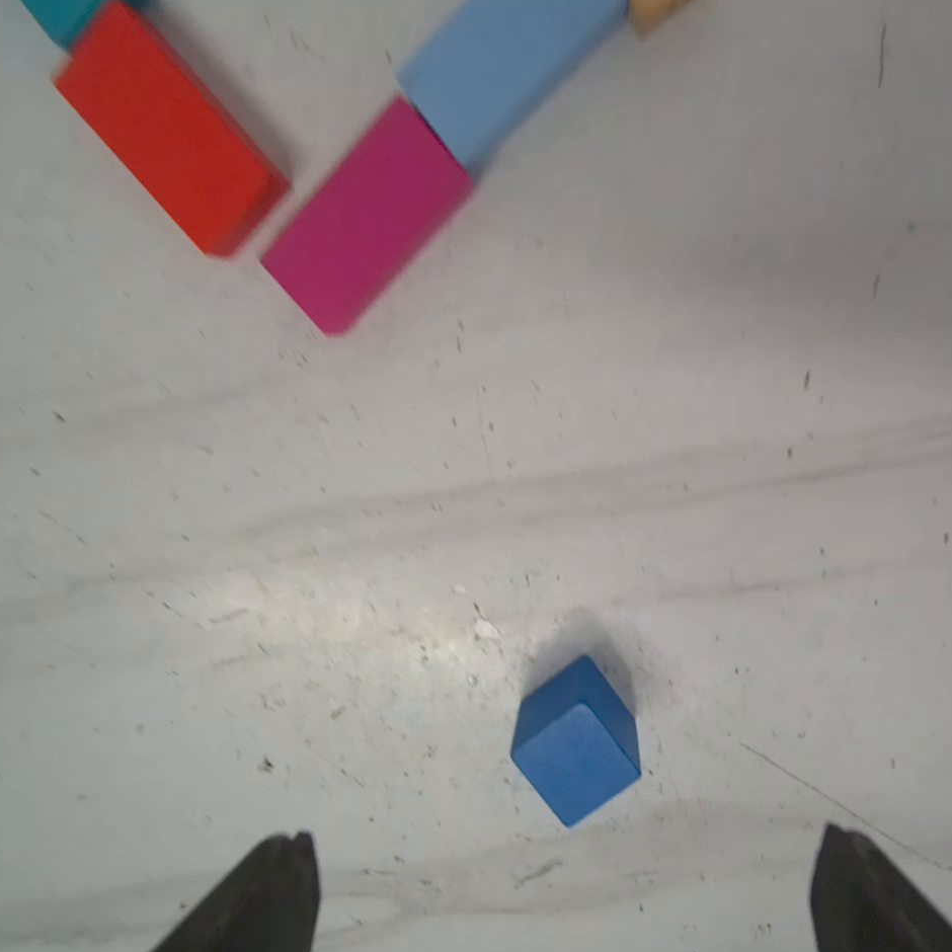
### Does the red wooden brick @ column 137, row 94 measure less than 4.2 cm from side to side? Write 1 for yes and 0 for no.
1

### In the actual world, the pink wooden brick @ column 394, row 191 is how far from the blue cube @ column 576, row 740 in cm? Just the number.
15.9

### How far does the camera sit from the pink wooden brick @ column 394, row 191 in cm? Just the number.
19.3

